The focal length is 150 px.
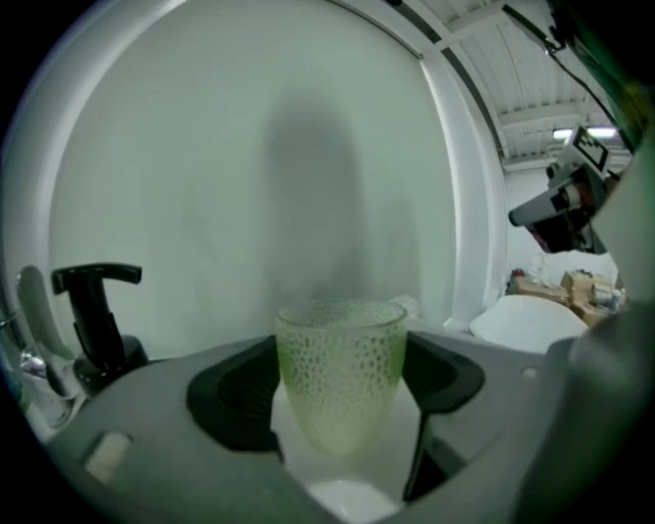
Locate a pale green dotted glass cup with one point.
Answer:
(341,374)

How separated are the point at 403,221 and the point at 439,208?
31.5cm

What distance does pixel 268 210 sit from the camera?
0.249 meters

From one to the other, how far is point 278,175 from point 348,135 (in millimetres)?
215

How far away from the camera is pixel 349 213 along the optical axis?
33.4 cm

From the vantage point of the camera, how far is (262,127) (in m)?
0.222

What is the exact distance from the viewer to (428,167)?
0.518 meters

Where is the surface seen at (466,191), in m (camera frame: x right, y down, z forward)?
(0.817, -0.418, 0.707)

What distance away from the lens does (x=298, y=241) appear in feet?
0.923

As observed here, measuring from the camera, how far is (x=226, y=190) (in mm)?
211

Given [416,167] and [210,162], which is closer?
[210,162]

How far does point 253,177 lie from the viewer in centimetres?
23.0

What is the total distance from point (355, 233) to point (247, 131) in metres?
0.303

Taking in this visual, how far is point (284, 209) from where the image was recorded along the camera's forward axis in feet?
0.861

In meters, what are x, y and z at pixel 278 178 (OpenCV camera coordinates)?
(-0.093, -0.149, 0.251)

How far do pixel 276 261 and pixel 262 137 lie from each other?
0.233 m

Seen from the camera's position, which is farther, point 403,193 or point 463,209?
point 463,209
